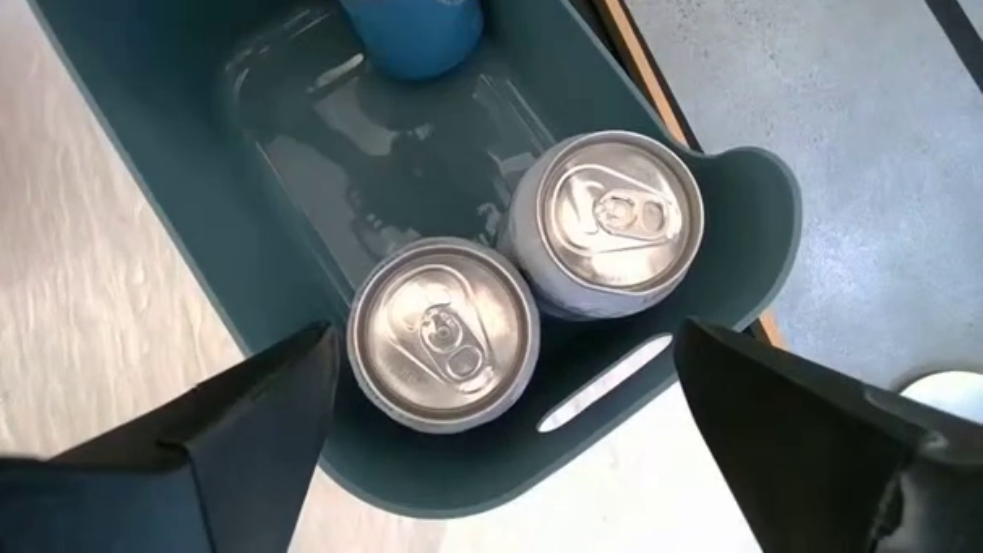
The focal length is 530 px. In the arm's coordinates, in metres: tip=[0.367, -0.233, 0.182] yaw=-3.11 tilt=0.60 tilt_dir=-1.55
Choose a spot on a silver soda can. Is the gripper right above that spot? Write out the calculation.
Silver soda can: pixel (443, 318)
Going straight down, the gripper lands at: (496, 366)
Offset right in the picture ≈ -0.017 m
Offset up in the picture ≈ 0.015 m
Picture right, in the arm's axes = (cos(yaw), sin(yaw)) = (cos(-3.11), sin(-3.11)) = (-1.000, -0.032)
Picture up, in the arm's axes = (-sin(yaw), cos(yaw)) = (0.032, -1.000)
Move = offset right × picture right + offset up × picture up = -0.017 × (-1.000, -0.032) + 0.015 × (0.032, -1.000) = (0.017, -0.014) m
Goal = tip + move = (0.367, -0.233) + (0.017, -0.014) = (0.384, -0.247) m
Length of the move = √(0.017² + (-0.014)²) = 0.022 m
Lined up (within 0.02 m)? 0.022 ≥ 0.02, so no
